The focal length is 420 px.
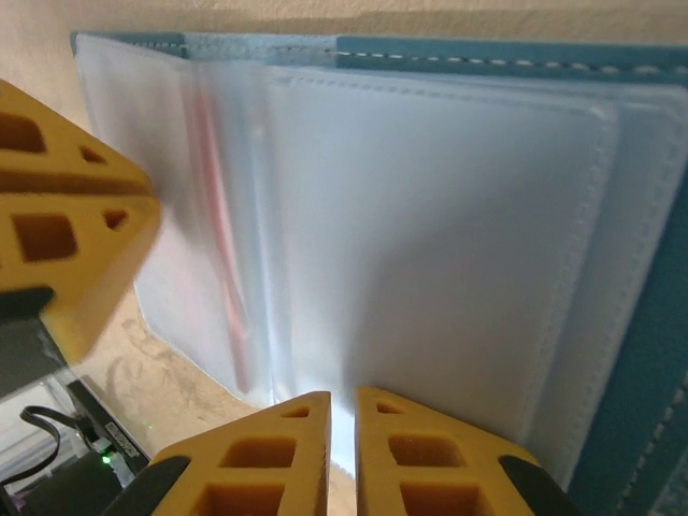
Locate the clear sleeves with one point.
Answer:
(430, 237)

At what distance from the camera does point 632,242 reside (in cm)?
5.1

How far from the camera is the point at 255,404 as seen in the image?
0.131 m

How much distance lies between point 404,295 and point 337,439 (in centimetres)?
5.3

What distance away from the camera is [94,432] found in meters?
0.363

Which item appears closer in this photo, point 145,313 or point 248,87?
point 248,87

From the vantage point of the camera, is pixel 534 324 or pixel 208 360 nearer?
pixel 534 324

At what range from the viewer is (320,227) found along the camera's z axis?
83 millimetres

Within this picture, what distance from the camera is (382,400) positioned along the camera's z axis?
3.30 inches

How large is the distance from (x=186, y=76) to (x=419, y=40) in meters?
0.057

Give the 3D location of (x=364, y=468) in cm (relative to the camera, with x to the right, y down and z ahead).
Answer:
(0.4, 3.2, 6.3)

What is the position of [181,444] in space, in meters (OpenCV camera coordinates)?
(-0.026, 0.031, 0.068)

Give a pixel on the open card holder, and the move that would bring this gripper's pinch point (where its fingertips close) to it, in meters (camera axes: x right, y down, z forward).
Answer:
(645,344), offset (0.039, -0.022, -0.039)

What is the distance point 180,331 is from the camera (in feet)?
0.483

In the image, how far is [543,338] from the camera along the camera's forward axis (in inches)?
2.45

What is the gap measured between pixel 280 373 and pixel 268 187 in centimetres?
5.3

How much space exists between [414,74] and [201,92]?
5.1 cm

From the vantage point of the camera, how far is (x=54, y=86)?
0.514 feet

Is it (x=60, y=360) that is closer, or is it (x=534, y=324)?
(x=534, y=324)
